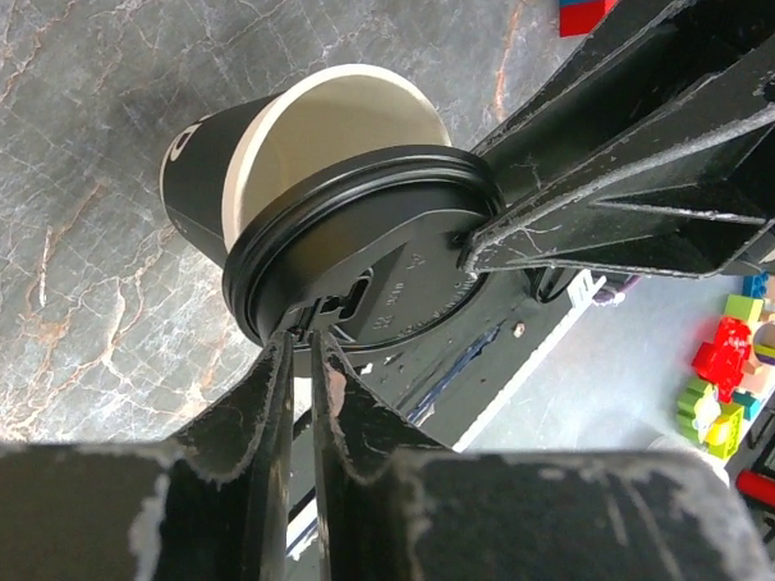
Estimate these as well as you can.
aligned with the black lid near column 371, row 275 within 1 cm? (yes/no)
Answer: No
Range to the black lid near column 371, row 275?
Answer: Roughly 15.0 cm
